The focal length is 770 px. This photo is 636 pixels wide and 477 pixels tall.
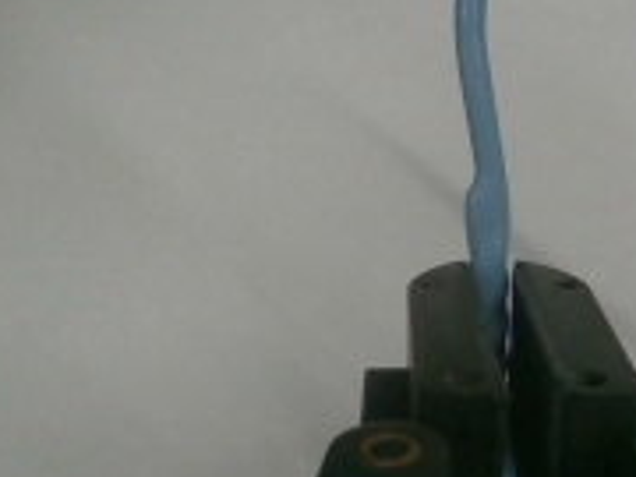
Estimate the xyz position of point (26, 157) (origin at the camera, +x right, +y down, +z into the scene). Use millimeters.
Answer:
(-72, -20, 207)

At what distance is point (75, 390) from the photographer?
0.182m

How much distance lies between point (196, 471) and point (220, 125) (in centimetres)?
8.6

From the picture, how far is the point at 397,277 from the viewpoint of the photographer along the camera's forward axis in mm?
180

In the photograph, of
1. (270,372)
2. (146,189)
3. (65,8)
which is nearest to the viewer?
(270,372)

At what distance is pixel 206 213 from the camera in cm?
19.4

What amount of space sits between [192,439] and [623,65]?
0.460 feet

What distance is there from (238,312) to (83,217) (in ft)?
0.155

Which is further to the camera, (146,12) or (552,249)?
(146,12)

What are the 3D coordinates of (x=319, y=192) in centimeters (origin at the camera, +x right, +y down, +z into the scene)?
(0.1, -1.1, 19.2)

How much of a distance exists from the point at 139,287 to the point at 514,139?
98mm

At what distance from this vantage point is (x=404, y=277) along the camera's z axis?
180 mm

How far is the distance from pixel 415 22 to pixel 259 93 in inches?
1.77

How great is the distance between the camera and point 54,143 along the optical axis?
0.207m

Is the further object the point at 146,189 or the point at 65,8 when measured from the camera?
the point at 65,8

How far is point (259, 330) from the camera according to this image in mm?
181

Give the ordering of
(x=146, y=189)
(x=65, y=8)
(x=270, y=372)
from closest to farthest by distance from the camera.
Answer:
(x=270, y=372)
(x=146, y=189)
(x=65, y=8)

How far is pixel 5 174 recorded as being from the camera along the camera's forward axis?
0.206 m

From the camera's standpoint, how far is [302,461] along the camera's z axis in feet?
0.551

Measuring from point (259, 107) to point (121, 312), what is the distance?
6.2 centimetres

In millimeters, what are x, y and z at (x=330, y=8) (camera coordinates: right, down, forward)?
(4, -61, 211)

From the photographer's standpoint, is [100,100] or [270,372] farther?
[100,100]

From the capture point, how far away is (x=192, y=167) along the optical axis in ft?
0.653
